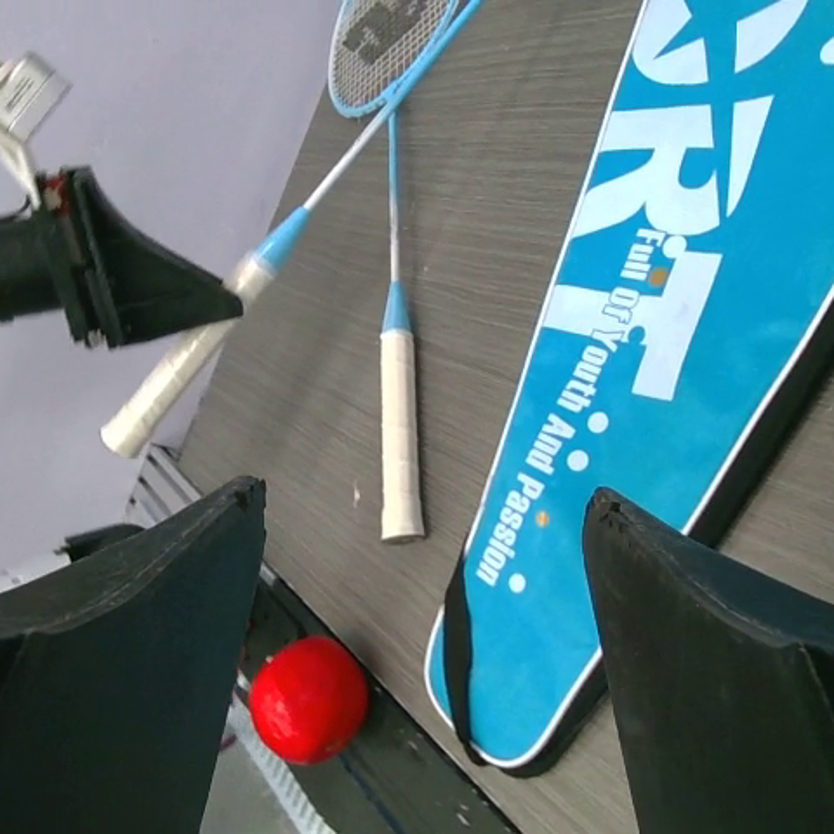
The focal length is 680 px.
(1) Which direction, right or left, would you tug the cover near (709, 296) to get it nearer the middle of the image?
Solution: Left
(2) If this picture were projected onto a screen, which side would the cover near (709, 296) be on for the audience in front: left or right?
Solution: Right
